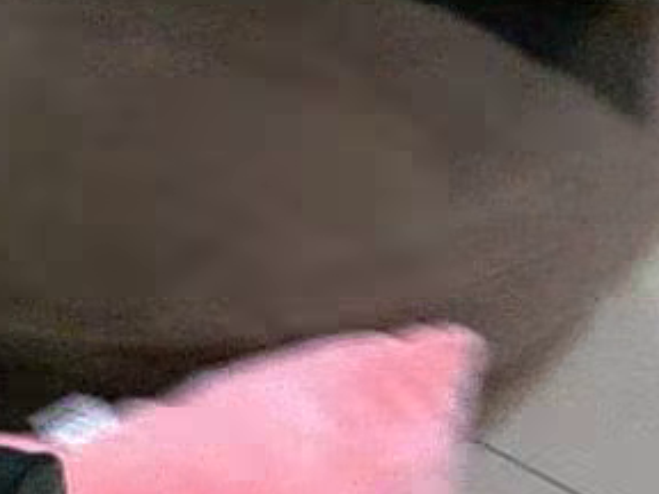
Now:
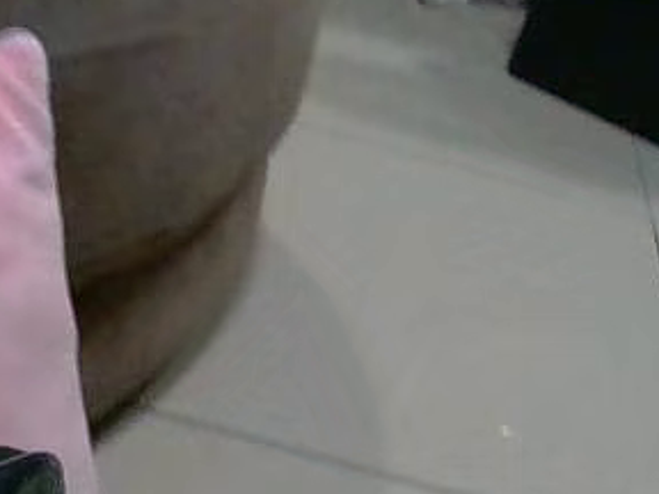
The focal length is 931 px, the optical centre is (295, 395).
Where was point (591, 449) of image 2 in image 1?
out of view
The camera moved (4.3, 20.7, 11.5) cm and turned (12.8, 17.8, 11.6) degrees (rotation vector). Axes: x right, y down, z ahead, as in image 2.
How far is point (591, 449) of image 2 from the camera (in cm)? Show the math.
In image 1: out of view, so can't triangulate
Depth ≈ 82.3 cm
